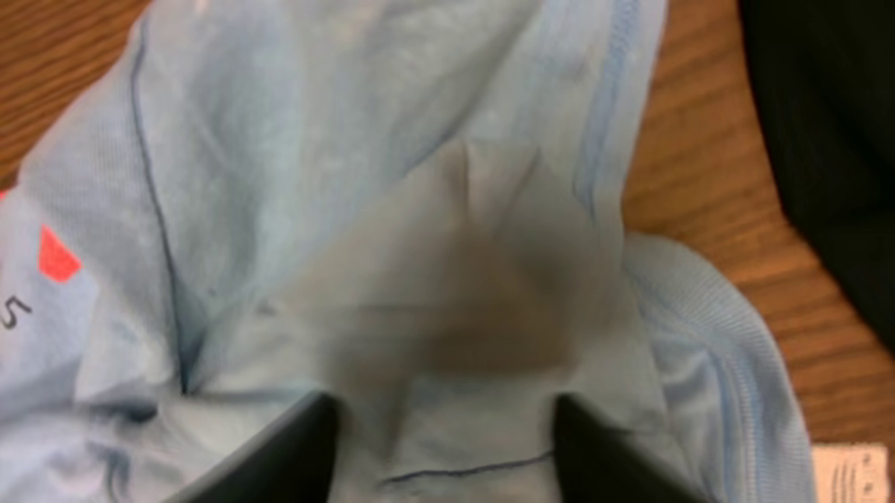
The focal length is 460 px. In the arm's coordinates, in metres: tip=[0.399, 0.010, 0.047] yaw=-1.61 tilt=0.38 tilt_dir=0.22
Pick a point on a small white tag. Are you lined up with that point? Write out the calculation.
Small white tag: pixel (849, 465)
Spot straight below the gripper: (455, 367)
Error right in the image ≈ 0.118 m
Error up in the image ≈ -0.033 m
Image right, in the arm's axes = (cos(yaw), sin(yaw)) = (cos(-1.61), sin(-1.61)) = (-0.039, -0.999)
Image up, in the arm's axes = (-sin(yaw), cos(yaw)) = (0.999, -0.039)
Move = error right × image right + error up × image up = 0.118 × (-0.039, -0.999) + (-0.033) × (0.999, -0.039) = (-0.038, -0.117) m
Goal = tip + move = (0.399, 0.010) + (-0.038, -0.117) = (0.361, -0.107) m
Length of the move = √((-0.038)² + (-0.117)²) = 0.123 m
Lined up (within 0.02 m)? 0.123 ≥ 0.02, so no
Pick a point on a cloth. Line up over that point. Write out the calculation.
Cloth: pixel (309, 210)
Spot straight below the gripper: (455, 367)
Error right in the image ≈ -0.043 m
Error up in the image ≈ 0.044 m
Image right, in the arm's axes = (cos(yaw), sin(yaw)) = (cos(-1.61), sin(-1.61)) = (-0.039, -0.999)
Image up, in the arm's axes = (-sin(yaw), cos(yaw)) = (0.999, -0.039)
Move = error right × image right + error up × image up = -0.043 × (-0.039, -0.999) + 0.044 × (0.999, -0.039) = (0.046, 0.041) m
Goal = tip + move = (0.399, 0.010) + (0.046, 0.041) = (0.445, 0.051) m
Length of the move = √(0.046² + 0.041²) = 0.062 m
Already lined up (within 0.02 m)? 0.062 ≥ 0.02, so no
